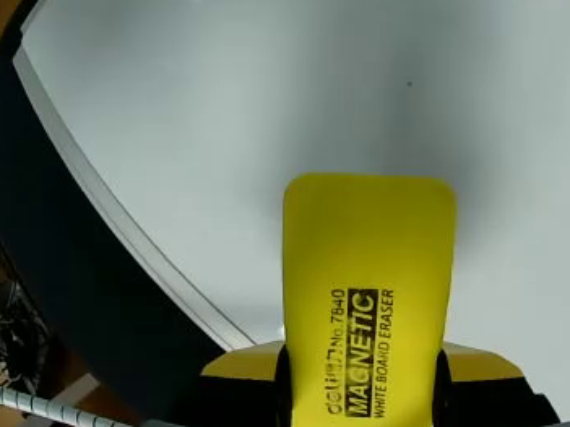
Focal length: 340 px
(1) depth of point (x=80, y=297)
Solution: about 21cm
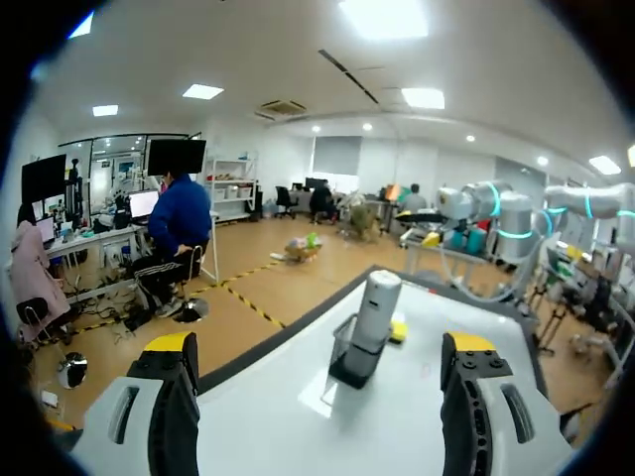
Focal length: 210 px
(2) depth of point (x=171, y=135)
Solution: about 378cm
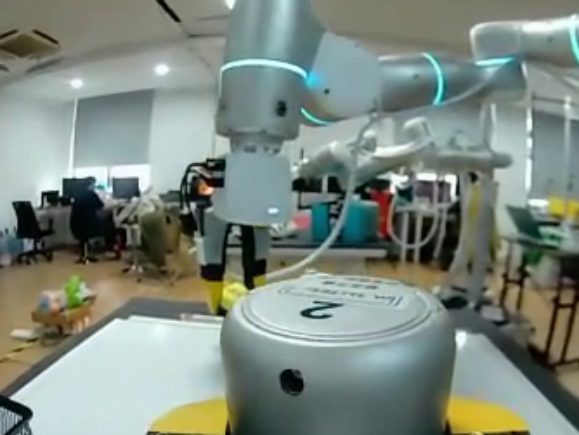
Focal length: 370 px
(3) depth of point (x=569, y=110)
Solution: about 351cm
